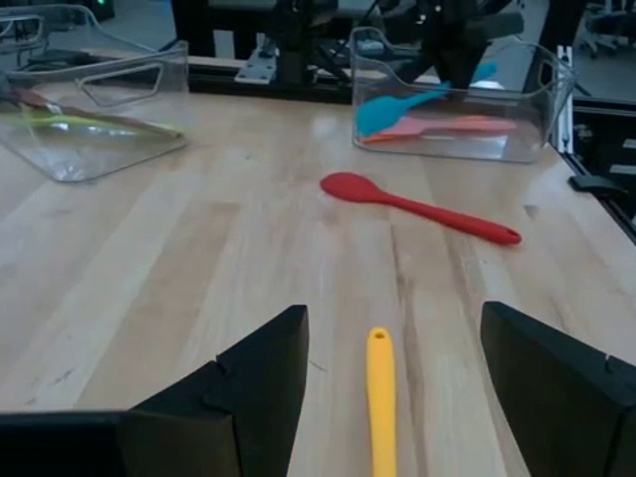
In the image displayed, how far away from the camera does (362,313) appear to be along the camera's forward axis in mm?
300

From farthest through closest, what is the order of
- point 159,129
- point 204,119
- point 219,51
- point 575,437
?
point 219,51, point 204,119, point 159,129, point 575,437

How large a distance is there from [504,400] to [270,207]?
1.089 feet

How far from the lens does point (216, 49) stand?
3.157 ft

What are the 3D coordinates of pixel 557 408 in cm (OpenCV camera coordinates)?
(4.1, 2.9, 7.0)

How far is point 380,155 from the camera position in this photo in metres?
0.497

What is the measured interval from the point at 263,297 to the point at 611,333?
0.822 feet

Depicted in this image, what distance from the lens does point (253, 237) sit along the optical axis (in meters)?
0.366

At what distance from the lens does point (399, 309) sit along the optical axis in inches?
11.97

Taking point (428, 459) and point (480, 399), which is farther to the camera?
point (480, 399)

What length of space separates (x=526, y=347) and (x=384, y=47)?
1.767ft

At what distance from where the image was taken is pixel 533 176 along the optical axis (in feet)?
1.550

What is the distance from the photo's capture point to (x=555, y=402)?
0.230 feet

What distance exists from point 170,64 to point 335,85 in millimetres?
269

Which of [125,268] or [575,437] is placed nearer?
[575,437]

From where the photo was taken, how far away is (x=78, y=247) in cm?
35.0

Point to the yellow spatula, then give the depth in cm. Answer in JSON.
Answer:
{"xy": [380, 406], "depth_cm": 23.4}

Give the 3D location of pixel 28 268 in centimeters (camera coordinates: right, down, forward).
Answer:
(-21.0, 2.2, 32.8)
